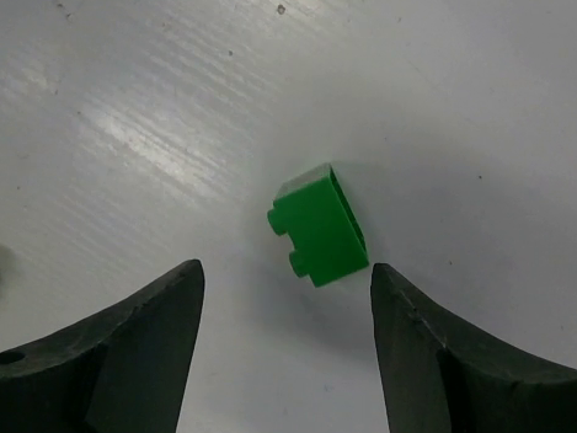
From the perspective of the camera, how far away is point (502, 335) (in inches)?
7.40

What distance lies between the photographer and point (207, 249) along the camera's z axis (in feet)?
0.623

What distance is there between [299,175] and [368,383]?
3.56 inches

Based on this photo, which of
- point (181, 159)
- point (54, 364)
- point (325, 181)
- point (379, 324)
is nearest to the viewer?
point (54, 364)

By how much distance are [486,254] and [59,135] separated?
0.168 metres

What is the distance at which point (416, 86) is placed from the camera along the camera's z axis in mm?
169

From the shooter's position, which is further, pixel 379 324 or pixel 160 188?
pixel 160 188

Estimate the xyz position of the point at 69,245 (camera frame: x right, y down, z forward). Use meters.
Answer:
(-0.087, 0.012, 0.195)

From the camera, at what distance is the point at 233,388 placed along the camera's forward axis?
20.4cm

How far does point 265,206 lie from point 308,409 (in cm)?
8.9

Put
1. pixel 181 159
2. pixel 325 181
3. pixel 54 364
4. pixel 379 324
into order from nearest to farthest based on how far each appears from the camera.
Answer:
pixel 54 364, pixel 379 324, pixel 325 181, pixel 181 159

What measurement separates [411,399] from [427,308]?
20mm

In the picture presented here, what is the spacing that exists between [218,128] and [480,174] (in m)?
0.098

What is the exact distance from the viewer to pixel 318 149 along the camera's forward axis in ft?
0.582

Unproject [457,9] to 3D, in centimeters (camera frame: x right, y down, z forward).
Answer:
(5.8, -7.1, 16.2)

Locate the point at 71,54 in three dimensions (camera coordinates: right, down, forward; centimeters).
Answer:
(-7.9, -5.9, 17.7)

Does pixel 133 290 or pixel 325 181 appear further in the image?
pixel 133 290

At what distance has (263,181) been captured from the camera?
18.2cm

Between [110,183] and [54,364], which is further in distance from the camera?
[110,183]

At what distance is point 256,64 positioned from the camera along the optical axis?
0.172m

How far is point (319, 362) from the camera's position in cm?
19.8

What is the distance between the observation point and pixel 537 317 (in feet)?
0.607

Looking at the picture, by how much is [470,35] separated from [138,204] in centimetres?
13.6
